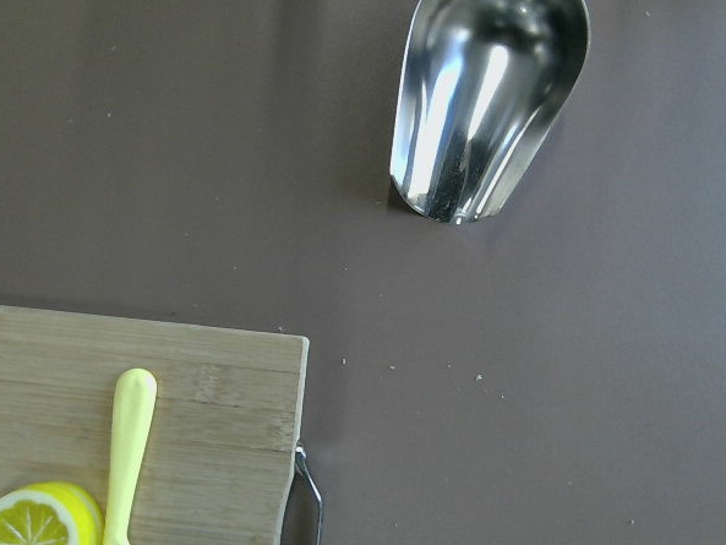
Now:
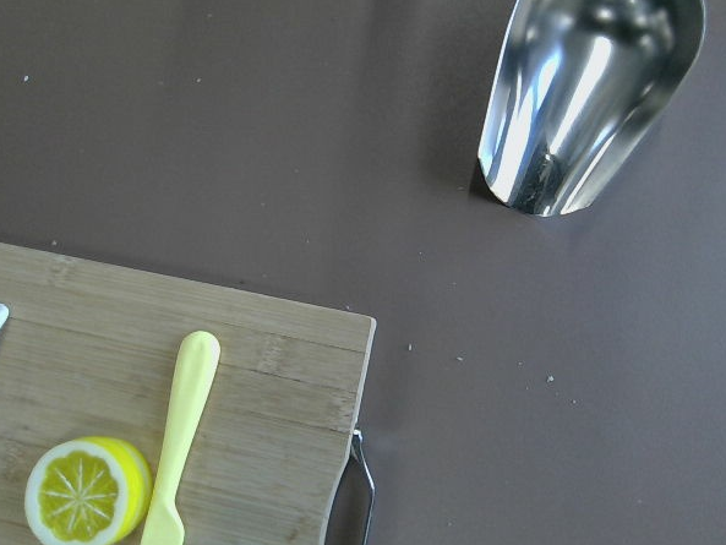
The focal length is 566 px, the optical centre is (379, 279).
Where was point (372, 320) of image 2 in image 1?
[304, 339]
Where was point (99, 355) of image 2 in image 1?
[36, 402]
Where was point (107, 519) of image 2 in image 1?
out of view
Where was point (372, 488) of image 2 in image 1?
[319, 499]
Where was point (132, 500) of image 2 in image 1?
[84, 541]
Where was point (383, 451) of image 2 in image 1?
[328, 463]
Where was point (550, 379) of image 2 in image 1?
[478, 377]
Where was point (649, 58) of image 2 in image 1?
[544, 64]
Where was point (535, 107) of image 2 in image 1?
[442, 115]
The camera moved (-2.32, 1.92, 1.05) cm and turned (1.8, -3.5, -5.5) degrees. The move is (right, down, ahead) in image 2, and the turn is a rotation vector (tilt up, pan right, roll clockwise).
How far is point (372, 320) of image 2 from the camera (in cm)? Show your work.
Match in image 1: (304, 339)
Lens distortion: small
With the camera's turn undone = (304, 339) rotated by (-1.8, 3.5, 5.5) degrees = (332, 351)
Shift in x = 332 − 372 = -40 px
Pixels from centre = 332 − 379 = -47 px
Depth = (focal length × move right − pixels from centre × move ahead) ÷ shift = (566 × (-2.32) − (-47) × 1.05) ÷ (-40) = (-1313.12 − (-49.35)) ÷ (-40) = -1263.77 ÷ (-40) = 31.6 cm
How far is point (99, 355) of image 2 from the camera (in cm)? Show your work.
Match in image 1: (36, 402)
Lens distortion: small
With the camera's turn undone = (36, 402) rotated by (-1.8, 3.5, 5.5) degrees = (69, 385)
Shift in x = 69 − 99 = -30 px
Pixels from centre = 69 − 379 = -310 px
Depth = (focal length × move right − pixels from centre × move ahead) ÷ shift = (566 × (-2.32) − (-310) × 1.05) ÷ (-30) = (-1313.12 − (-325.5)) ÷ (-30) = -987.62 ÷ (-30) = 32.9 cm
